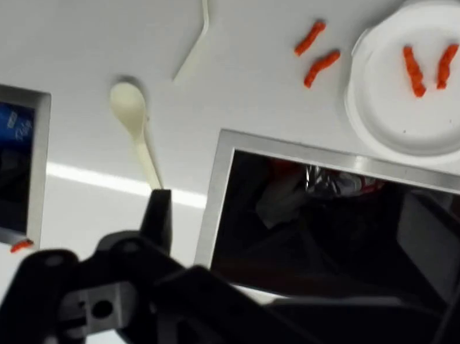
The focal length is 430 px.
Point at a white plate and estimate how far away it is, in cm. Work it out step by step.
Location: (427, 130)
Endpoints: (401, 161), (459, 1)
Span in pixels = sqrt((459 - 401)^2 + (161 - 1)^2) = 170 px
Real span: about 14.3 cm
Distance = focal length * real span / span in pixels = 430 * 14.3 / 170 = 36.2 cm
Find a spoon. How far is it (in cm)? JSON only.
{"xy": [125, 95], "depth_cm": 43.4}
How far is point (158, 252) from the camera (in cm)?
11.4
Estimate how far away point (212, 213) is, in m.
0.45
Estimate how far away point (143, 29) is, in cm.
41.8
